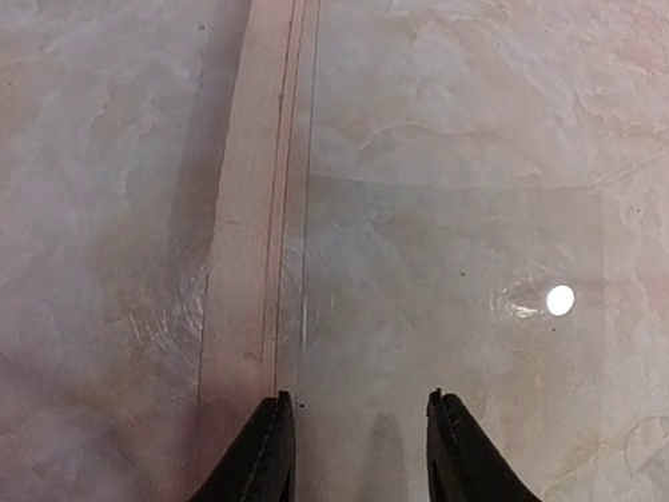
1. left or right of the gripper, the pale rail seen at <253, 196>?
Easy: left.
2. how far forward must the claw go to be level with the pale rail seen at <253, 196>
Something like 6.9 centimeters.
